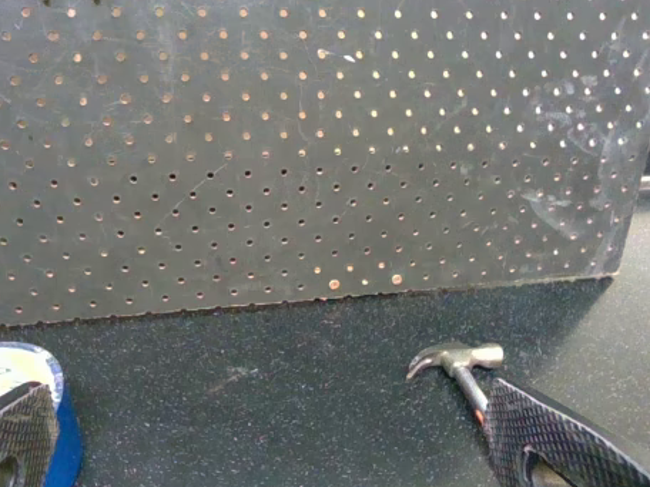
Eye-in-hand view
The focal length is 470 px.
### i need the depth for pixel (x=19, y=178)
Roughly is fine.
28 cm

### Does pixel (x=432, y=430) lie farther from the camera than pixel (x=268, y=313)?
no

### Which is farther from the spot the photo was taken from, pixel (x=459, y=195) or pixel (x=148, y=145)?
pixel (x=459, y=195)

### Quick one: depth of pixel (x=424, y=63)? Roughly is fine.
33 cm

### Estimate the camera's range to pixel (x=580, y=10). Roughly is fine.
35 cm

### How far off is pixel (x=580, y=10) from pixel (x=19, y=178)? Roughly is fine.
40 cm

